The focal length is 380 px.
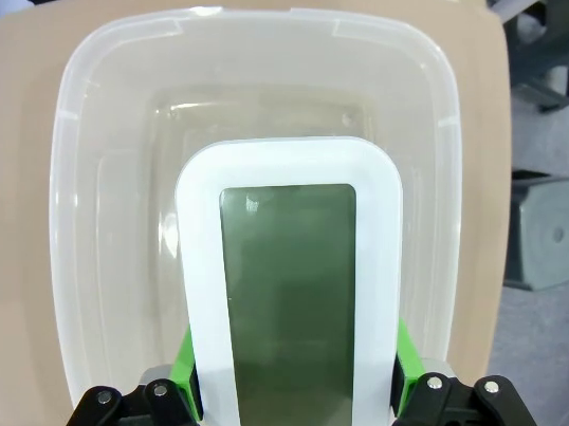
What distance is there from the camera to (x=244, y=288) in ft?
0.347

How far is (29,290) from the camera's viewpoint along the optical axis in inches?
11.22

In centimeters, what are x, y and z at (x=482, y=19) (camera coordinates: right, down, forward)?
(17.0, -16.9, 27.3)

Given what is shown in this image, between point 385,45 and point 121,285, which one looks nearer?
point 385,45

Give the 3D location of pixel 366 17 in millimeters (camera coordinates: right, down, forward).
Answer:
(41, -99, 175)

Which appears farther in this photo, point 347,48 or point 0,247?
point 0,247

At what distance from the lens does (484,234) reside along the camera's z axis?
0.286 meters

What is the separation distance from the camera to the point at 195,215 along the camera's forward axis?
10.3cm

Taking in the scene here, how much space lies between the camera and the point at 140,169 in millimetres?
276

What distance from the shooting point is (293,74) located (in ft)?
0.700

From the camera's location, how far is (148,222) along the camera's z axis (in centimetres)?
28.2

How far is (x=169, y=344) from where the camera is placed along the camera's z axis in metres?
0.289

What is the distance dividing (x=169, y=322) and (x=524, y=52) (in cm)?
118.9

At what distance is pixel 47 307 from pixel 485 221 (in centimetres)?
37.9

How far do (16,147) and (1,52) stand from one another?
0.098m

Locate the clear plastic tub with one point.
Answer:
[90, 205]

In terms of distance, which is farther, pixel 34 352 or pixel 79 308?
pixel 34 352

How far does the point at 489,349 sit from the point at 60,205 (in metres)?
0.343
